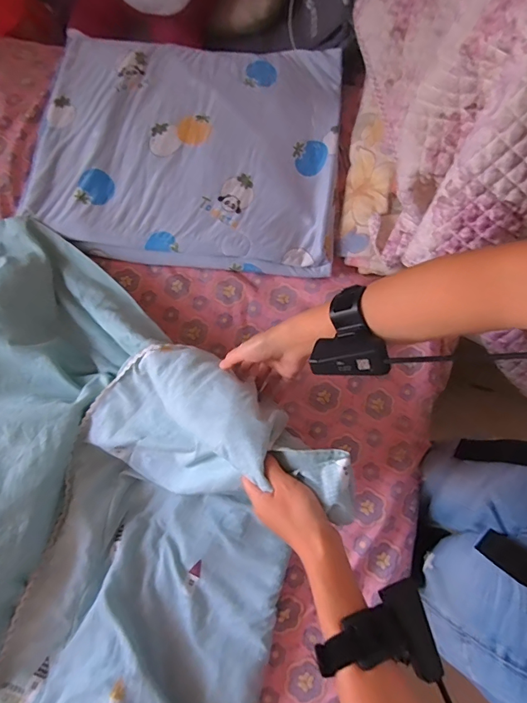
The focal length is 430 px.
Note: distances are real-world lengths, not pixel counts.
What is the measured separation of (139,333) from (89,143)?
1.547ft

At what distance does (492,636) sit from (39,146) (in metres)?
1.11

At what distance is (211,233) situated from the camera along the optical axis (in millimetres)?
825

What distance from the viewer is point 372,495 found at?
0.73 meters

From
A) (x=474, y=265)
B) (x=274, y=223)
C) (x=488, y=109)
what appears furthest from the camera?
(x=274, y=223)

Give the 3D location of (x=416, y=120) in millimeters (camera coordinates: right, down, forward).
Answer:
(221, -333, 626)

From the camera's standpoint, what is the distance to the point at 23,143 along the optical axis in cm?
91.7

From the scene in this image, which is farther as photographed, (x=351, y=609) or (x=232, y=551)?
(x=232, y=551)

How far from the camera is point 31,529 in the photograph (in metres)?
0.66

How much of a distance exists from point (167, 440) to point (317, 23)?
0.99 metres

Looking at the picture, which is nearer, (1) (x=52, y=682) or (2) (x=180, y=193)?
(1) (x=52, y=682)

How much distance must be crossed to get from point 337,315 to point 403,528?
0.49 metres

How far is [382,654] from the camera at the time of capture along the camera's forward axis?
1.058ft

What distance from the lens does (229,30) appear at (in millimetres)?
1087

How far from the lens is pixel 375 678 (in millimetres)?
313

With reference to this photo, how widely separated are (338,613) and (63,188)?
0.86 metres

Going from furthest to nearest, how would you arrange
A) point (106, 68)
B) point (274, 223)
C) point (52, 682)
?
point (106, 68) > point (274, 223) > point (52, 682)

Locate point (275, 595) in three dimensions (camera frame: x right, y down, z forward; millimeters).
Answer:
(18, 375, 668)

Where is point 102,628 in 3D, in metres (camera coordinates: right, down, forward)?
(-0.238, 0.408, 0.641)

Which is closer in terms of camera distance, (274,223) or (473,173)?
(473,173)

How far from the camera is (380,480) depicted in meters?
0.74

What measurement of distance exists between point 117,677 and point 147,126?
0.96 metres

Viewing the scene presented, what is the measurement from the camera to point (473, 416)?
125.6 cm
